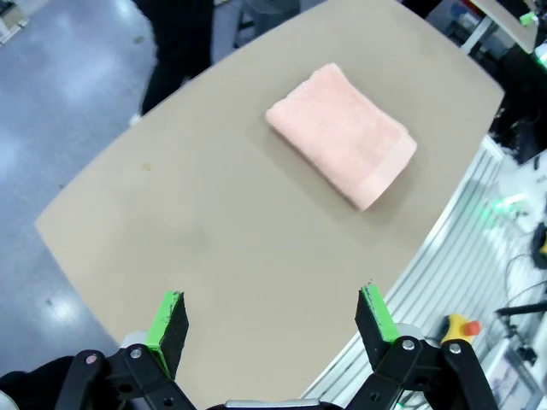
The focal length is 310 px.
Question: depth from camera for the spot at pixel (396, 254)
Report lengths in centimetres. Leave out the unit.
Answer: 56.5

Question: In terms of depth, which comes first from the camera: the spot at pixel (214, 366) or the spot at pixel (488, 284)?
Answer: spot at pixel (214, 366)

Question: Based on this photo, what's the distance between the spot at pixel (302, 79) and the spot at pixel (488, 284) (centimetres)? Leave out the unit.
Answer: 76.0

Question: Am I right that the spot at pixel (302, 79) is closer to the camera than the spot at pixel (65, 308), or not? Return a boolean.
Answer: true

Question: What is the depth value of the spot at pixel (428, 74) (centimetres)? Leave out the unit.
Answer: 72.1

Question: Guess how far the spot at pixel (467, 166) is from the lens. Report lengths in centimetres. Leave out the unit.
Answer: 64.8

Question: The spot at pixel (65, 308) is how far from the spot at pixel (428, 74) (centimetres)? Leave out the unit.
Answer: 178.0

